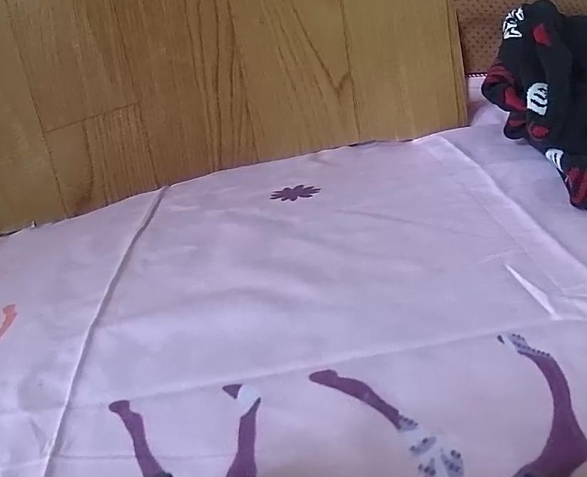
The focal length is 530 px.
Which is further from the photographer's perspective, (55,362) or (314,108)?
(314,108)

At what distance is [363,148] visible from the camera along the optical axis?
0.42 m

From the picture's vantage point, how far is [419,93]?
0.42m

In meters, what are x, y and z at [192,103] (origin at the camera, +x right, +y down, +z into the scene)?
(-0.082, -0.112, 0.417)

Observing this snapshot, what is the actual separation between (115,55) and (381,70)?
0.695ft

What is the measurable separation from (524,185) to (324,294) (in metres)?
0.16

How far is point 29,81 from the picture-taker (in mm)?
386

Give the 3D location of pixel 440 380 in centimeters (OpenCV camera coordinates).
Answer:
(5.1, 4.9, 17.6)

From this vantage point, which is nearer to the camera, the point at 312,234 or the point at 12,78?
the point at 312,234

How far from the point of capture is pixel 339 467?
0.495 ft

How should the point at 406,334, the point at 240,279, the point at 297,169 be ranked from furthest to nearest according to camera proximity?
the point at 297,169 → the point at 240,279 → the point at 406,334

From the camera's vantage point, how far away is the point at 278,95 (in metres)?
0.42

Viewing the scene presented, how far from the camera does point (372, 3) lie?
1.300ft

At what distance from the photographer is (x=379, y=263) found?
252mm

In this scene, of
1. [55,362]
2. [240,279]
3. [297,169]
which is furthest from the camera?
[297,169]

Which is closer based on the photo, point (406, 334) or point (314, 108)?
point (406, 334)

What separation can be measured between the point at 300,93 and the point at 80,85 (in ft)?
0.58

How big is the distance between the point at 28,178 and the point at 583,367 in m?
0.43

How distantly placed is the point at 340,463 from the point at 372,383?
0.119 ft

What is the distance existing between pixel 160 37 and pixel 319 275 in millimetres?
256

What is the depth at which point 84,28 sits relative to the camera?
377 mm

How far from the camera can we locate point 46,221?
0.43 metres

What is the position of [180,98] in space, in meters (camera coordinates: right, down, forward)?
(-0.091, -0.115, 0.414)
